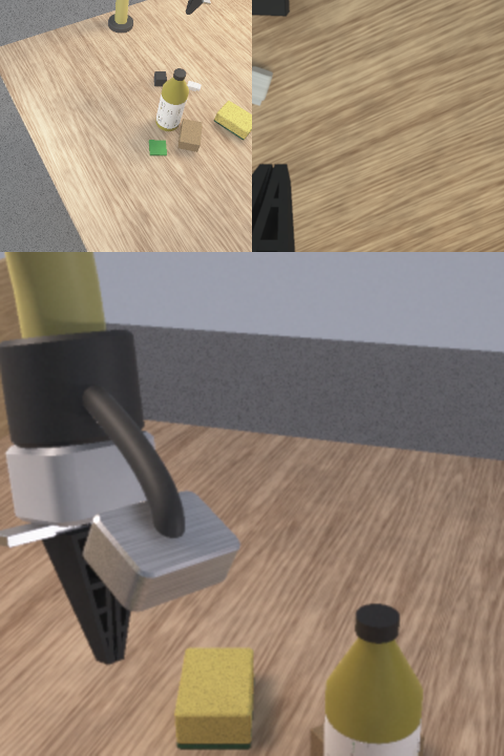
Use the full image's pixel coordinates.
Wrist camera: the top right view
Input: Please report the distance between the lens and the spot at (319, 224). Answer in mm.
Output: 466 mm
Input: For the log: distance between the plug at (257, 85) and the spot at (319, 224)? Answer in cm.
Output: 25.3 cm
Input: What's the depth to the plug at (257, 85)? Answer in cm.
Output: 31.7 cm
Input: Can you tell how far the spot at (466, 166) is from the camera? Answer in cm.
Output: 45.9 cm
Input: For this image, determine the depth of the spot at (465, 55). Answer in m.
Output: 0.363 m
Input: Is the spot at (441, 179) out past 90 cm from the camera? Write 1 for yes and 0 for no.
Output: 0
